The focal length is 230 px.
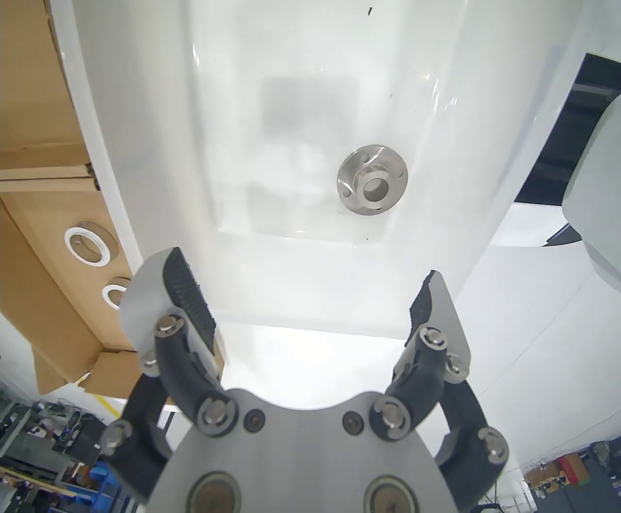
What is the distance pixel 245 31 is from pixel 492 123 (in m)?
0.19

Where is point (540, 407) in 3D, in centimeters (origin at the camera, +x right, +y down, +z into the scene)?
(253.0, 157.0, 220.1)

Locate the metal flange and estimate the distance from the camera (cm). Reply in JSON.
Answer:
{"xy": [373, 179], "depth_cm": 18.2}

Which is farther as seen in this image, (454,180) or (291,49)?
(454,180)

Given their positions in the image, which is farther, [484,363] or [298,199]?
[484,363]

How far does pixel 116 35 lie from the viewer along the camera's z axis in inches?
5.00

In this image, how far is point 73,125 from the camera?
176 millimetres

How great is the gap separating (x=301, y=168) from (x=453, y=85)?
0.12m

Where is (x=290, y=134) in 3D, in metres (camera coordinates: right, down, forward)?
(-0.009, -0.096, 0.175)

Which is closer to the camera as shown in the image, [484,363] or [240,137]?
[240,137]

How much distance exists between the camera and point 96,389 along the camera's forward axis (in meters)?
0.33

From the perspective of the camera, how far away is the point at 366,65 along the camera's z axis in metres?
0.15

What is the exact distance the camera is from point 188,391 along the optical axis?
0.06 m

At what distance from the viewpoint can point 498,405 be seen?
2185 millimetres

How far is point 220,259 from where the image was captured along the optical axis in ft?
0.81

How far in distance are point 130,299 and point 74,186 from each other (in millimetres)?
117

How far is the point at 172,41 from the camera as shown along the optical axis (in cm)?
14.4

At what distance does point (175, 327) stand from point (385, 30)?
20.3 cm
